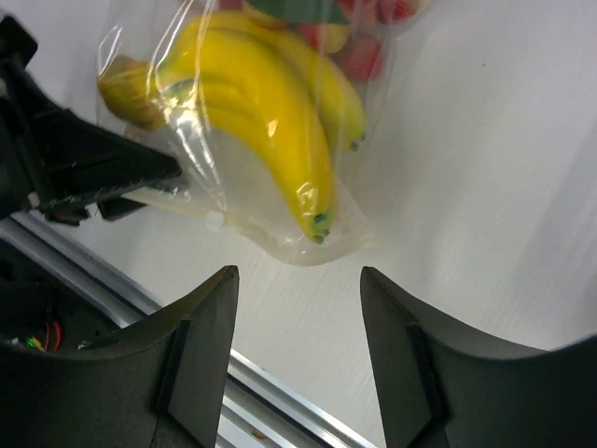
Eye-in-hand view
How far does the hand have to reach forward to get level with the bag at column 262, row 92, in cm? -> Looks like 12 centimetres.
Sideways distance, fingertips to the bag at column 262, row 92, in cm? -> That's 2 centimetres left.
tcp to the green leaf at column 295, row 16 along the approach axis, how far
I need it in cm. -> Roughly 16 centimetres ahead of the tips.
